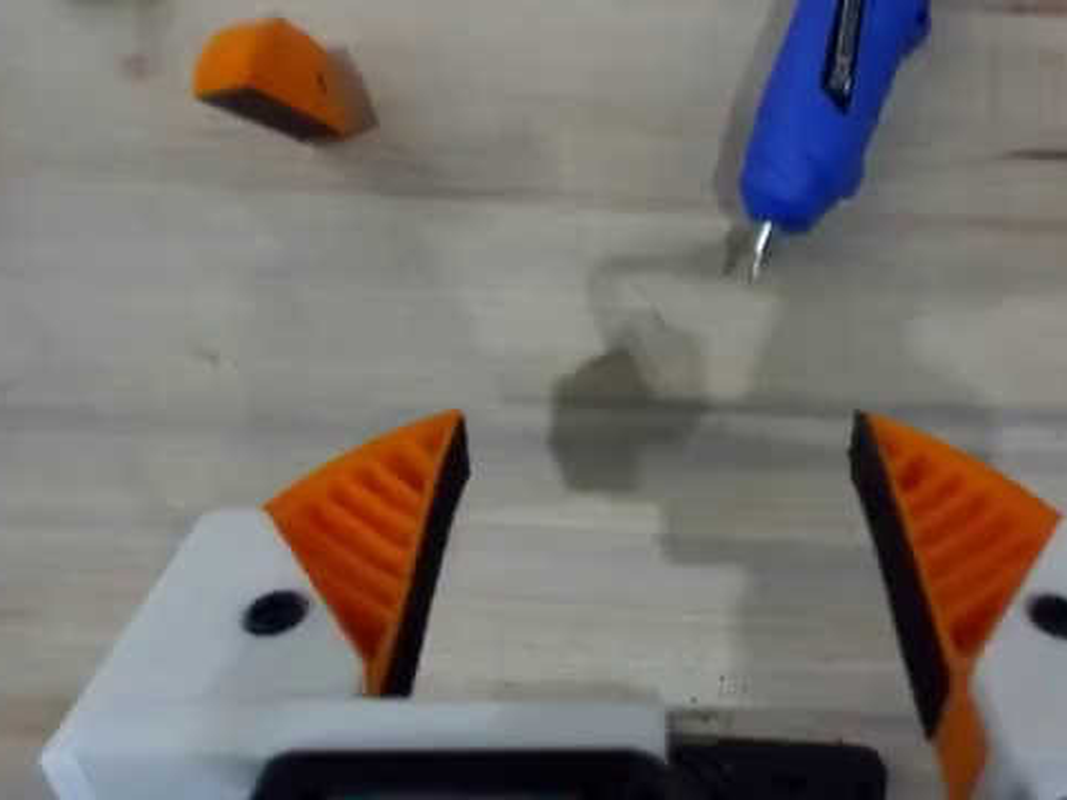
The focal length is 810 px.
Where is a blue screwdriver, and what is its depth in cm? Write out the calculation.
Pixel: (852, 36)
Edges: (761, 105), (865, 152)
Size in the image = sqrt((865 - 761)^2 + (152 - 105)^2) = 114 px
Actual size: about 4.4 cm
Distance = focal length * actual size / size in the image = 810 * 4.4 / 114 = 31.3 cm
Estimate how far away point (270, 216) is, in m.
0.36
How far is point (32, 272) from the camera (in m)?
0.36
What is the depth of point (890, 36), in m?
0.31
